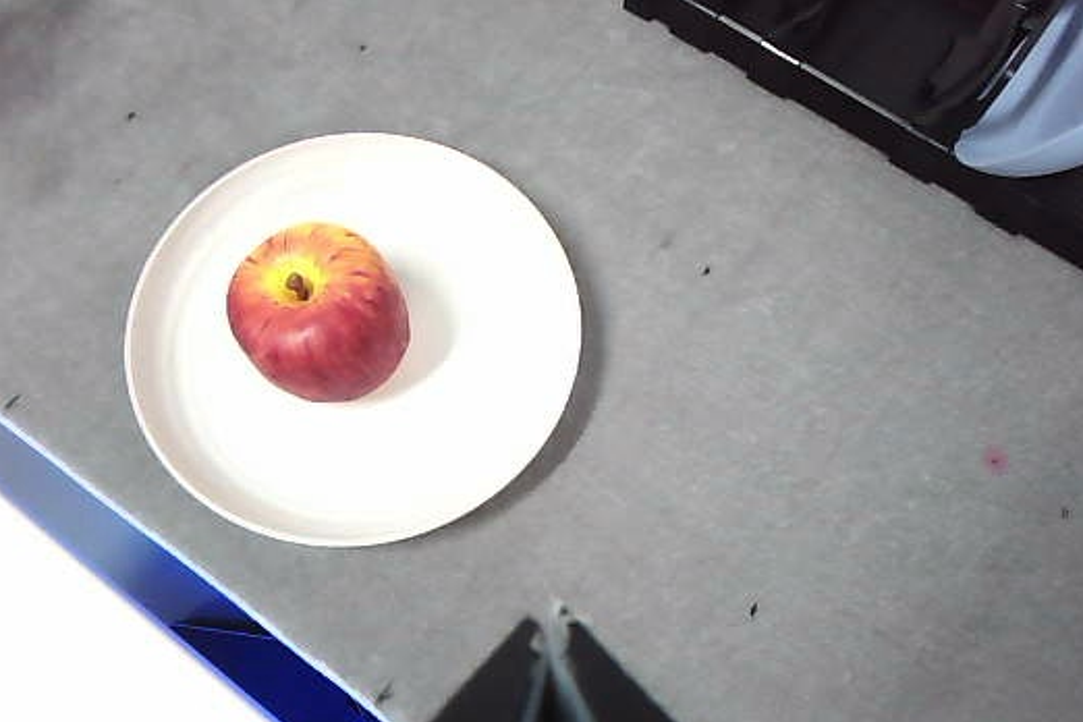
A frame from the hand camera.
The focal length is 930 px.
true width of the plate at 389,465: 20.7 centimetres.
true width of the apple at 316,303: 6.7 centimetres.
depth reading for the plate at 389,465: 41.8 centimetres.
